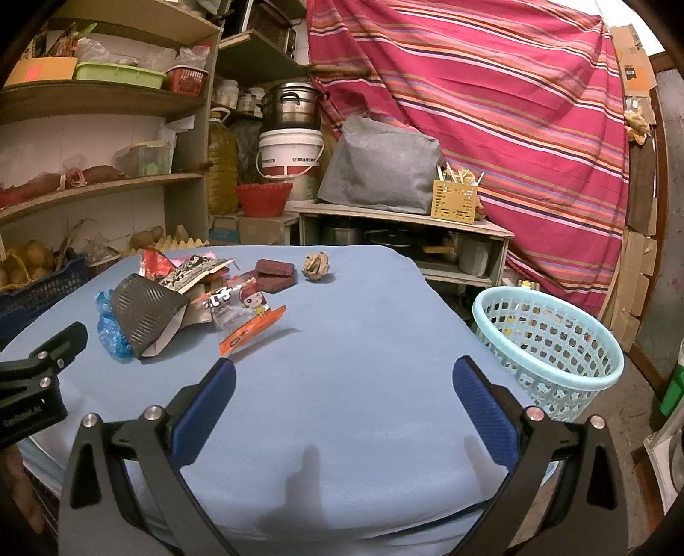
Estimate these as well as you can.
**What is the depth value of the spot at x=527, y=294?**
37.1cm

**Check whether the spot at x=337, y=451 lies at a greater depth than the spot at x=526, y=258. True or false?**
False

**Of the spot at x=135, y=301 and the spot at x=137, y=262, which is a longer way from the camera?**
The spot at x=137, y=262

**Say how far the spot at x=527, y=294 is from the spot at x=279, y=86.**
118.9cm

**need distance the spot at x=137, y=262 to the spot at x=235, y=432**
57.8cm

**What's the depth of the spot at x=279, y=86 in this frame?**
90.1cm

